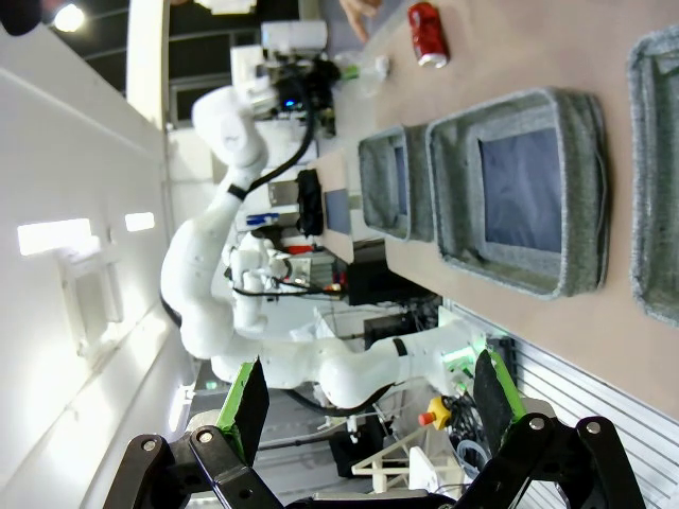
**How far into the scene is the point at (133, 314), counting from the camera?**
353.4 cm.

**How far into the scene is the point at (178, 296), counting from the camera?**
70.3 cm.

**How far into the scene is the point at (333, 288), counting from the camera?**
211.8 cm.

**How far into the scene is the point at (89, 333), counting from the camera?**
245.4 cm.

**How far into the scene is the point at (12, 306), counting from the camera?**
153.3 cm.

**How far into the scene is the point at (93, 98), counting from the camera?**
286.0 cm.

